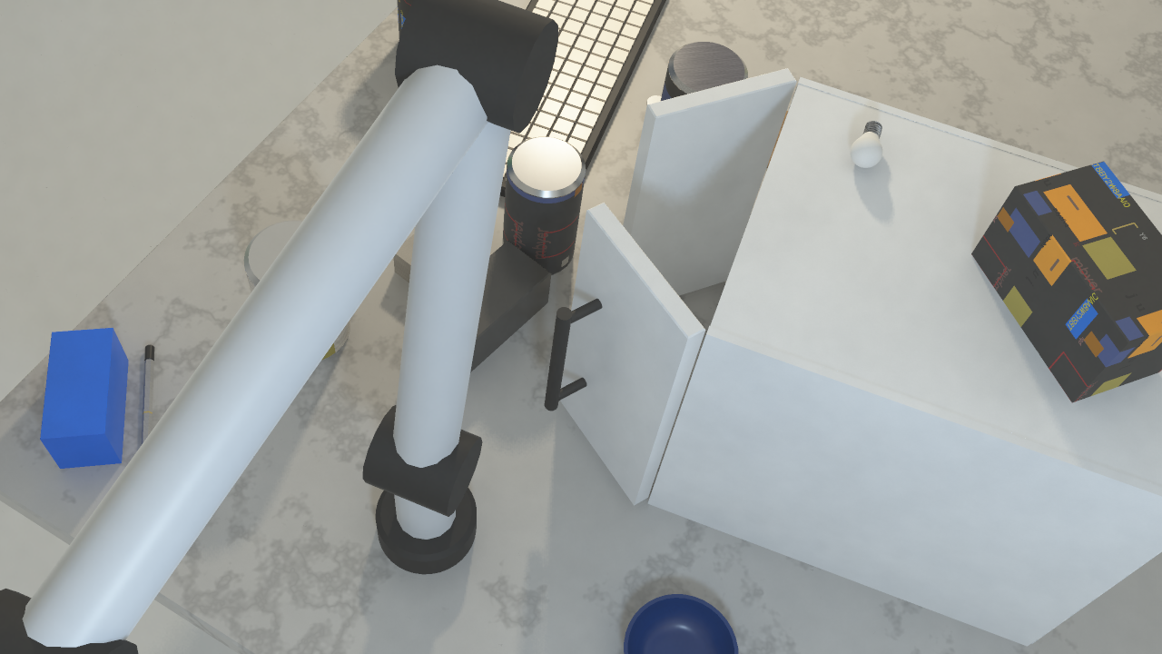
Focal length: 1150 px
**Seen from the camera, which is farther off, the box @ (x=1080, y=277) or the block @ (x=85, y=398)?
A) the box B) the block**
B) the block

**Measure the spot at pixel (x=618, y=414) to the block @ (x=85, y=398), straight line.
A) 408 mm B) 201 mm**
A) 408 mm

**quick check: the bulb @ (x=868, y=146) or the can @ (x=544, y=200) closer to cam?
A) the can B) the bulb**
B) the bulb

**how far behind the spot at pixel (x=618, y=414), depth-wise, is the spot at pixel (x=906, y=104)?
A) 74 mm B) 156 mm C) 35 mm D) 331 mm**
D) 331 mm

